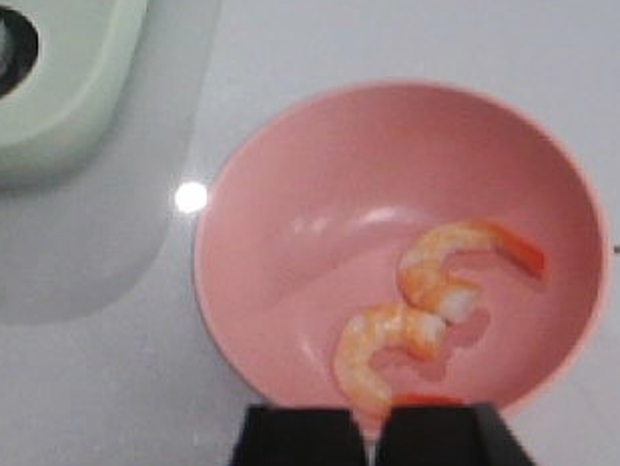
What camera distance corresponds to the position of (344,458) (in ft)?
0.32

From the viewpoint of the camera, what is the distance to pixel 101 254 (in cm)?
40.2

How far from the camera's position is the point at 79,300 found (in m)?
0.39

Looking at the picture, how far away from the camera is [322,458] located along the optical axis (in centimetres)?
9.9

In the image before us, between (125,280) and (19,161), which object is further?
(125,280)

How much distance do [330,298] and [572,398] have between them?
9.6 centimetres

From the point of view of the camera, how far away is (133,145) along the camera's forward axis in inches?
16.84

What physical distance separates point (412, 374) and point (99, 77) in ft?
0.52

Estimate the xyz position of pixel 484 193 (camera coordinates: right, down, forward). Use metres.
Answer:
(0.066, -0.015, 0.371)

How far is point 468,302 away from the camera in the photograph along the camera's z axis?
14.10 inches

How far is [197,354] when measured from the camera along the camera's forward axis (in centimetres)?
37.7

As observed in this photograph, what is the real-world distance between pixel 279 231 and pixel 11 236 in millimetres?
119

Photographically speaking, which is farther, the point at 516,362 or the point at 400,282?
the point at 400,282

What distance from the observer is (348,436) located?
0.10 metres

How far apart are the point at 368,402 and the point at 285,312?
0.05 meters

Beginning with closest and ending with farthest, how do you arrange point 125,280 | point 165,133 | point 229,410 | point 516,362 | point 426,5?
point 516,362, point 229,410, point 125,280, point 165,133, point 426,5

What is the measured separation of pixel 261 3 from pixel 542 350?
0.22 meters

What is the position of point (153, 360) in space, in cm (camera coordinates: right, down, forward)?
(-5.9, 4.8, 37.7)

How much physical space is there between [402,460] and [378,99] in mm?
269

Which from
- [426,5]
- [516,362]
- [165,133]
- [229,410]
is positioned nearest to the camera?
[516,362]

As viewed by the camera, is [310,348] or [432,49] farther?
[432,49]

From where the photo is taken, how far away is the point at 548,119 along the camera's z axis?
0.42 m

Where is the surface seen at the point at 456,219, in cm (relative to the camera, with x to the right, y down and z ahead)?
(5.7, -0.5, 37.9)
